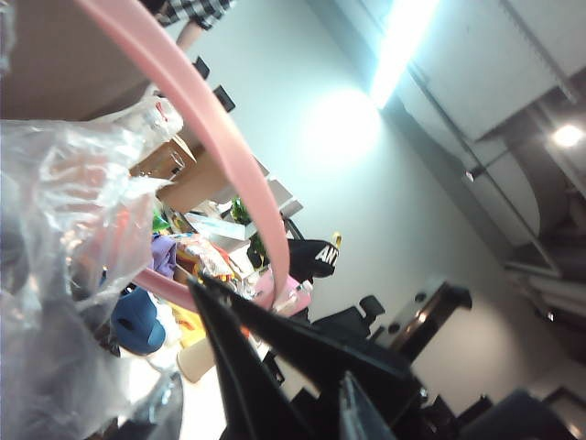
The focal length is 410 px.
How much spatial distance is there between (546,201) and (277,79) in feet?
10.54

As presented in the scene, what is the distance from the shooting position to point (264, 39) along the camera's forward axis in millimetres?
5013

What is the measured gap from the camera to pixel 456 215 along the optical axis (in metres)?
5.11

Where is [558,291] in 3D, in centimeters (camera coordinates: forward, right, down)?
(410.5, 252.6, 68.5)

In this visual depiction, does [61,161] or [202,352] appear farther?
[202,352]

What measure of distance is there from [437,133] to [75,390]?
479.6cm

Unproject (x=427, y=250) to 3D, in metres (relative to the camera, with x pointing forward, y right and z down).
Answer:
(5.054, 1.533, 0.357)

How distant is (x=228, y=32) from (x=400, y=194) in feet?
9.34

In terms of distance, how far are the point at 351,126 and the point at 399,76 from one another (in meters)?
0.89

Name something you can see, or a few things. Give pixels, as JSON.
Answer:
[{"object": "ring lid", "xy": [221, 137]}]

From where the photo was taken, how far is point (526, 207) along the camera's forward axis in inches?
170.41

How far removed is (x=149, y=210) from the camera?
21.5 centimetres

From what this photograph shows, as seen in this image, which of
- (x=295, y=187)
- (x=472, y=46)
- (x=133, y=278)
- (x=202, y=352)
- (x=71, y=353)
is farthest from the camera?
(x=295, y=187)

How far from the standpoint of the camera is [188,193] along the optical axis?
53.73 inches

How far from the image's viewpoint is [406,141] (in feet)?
16.75

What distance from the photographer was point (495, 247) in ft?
16.68

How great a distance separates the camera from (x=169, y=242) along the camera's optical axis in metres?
0.99

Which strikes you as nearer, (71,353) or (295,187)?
(71,353)
